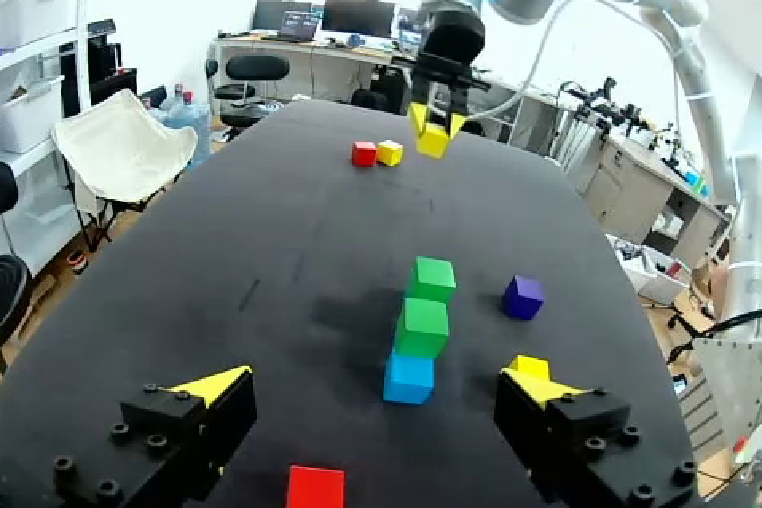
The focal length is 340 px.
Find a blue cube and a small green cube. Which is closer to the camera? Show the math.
Blue cube: pixel (410, 375), depth ≈ 22.0 cm
Small green cube: pixel (431, 282), depth ≈ 25.4 cm
Depths: 22.0 < 25.4
Answer: blue cube
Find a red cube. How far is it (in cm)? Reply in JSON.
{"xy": [314, 489], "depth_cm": 14.9}
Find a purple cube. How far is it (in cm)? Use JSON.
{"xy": [523, 298], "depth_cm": 30.6}
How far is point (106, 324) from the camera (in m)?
0.221
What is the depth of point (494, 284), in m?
0.358
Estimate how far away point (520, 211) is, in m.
0.508
